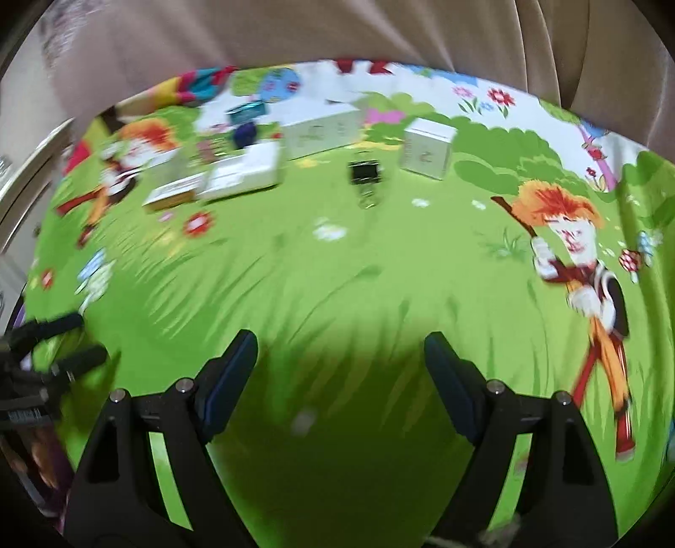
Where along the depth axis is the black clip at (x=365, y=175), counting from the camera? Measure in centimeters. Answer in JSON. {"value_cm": 21.1}
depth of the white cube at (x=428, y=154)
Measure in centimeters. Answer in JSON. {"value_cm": 19.9}
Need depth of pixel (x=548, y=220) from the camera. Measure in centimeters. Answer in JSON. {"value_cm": 17.1}
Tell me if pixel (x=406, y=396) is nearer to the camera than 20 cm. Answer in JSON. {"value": true}
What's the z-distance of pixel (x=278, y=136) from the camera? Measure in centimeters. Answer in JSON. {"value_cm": 30.6}
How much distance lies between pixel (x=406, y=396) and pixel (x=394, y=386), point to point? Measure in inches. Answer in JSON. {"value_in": 0.3}
